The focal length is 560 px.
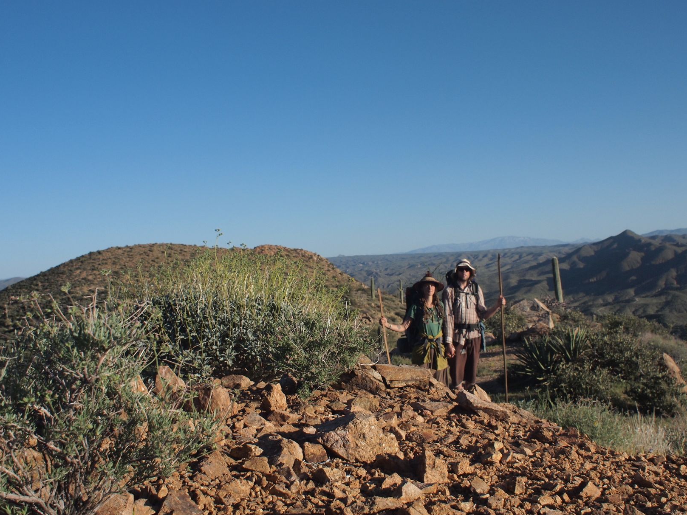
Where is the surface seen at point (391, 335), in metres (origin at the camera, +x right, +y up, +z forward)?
(1.81, -2.91, 20.69)

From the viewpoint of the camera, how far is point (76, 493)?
2.56 meters

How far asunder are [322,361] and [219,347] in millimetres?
1204

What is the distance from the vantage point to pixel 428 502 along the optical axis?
116 inches

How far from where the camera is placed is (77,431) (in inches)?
96.3

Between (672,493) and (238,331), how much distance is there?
12.5 ft

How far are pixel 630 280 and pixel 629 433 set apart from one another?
6690 centimetres

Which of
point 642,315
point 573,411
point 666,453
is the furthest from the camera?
point 642,315

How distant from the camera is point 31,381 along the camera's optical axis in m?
2.65

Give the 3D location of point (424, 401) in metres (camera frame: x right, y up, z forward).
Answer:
(0.69, -1.23, 4.70)

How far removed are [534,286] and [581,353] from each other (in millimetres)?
56136

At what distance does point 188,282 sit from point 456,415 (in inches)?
143

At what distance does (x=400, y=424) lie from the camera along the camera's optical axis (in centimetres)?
412

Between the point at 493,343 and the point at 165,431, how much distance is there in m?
13.7

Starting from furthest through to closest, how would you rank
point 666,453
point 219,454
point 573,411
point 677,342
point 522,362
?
point 677,342
point 522,362
point 573,411
point 666,453
point 219,454

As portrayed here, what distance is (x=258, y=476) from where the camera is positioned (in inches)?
125

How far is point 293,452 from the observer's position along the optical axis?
3376mm

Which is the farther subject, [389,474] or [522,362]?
[522,362]

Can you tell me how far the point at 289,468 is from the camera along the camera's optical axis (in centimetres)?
323

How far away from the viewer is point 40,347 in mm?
2641

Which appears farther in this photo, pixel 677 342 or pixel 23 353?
pixel 677 342

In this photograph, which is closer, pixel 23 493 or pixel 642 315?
pixel 23 493

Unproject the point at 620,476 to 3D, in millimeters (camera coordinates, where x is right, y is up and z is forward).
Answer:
(1760, -1396, 3499)
